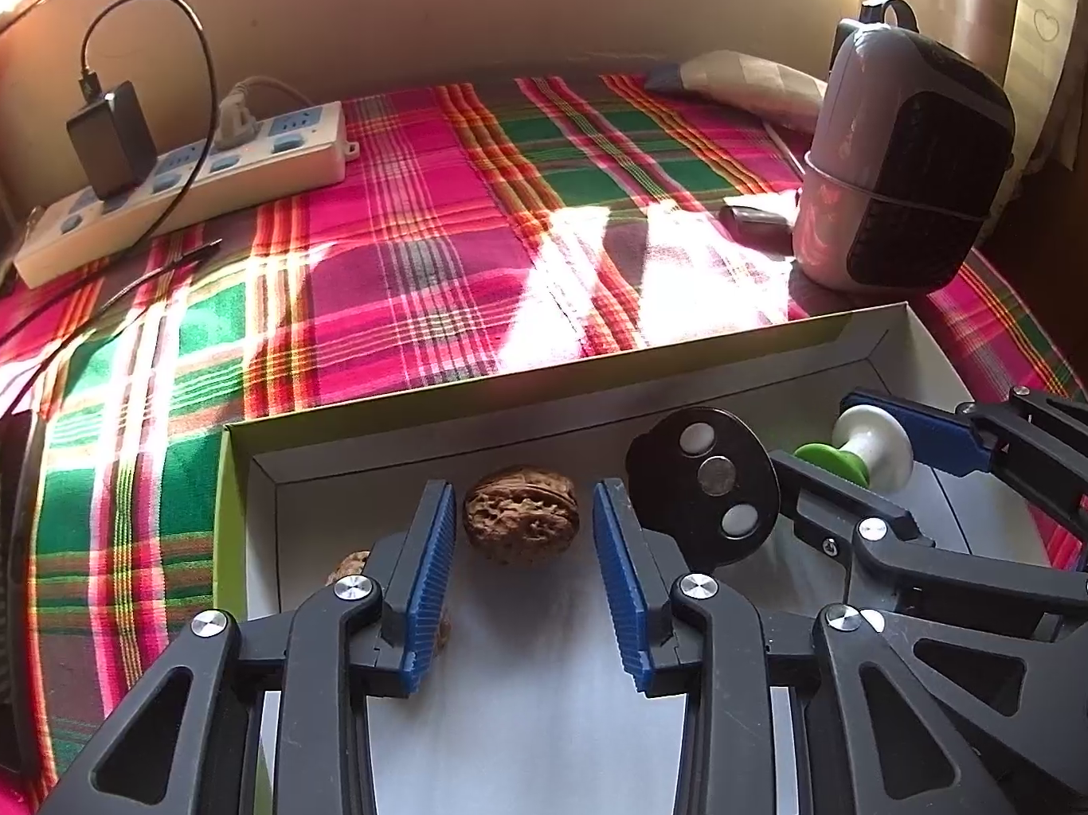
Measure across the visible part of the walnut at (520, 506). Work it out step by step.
True size ~ 2.5 cm
Endpoints: (520, 466), (520, 565)
Size in pixels = 565 - 466 = 99 px
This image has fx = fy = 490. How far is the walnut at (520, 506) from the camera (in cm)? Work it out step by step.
Distance = focal length * true size / size in pixels = 490 * 2.5 / 99 = 12.4 cm
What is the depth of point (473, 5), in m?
0.33
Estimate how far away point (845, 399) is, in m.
0.14
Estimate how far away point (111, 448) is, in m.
0.14
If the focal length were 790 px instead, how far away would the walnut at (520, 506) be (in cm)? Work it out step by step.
Distance = focal length * true size / size in pixels = 790 * 2.5 / 99 = 19.9 cm
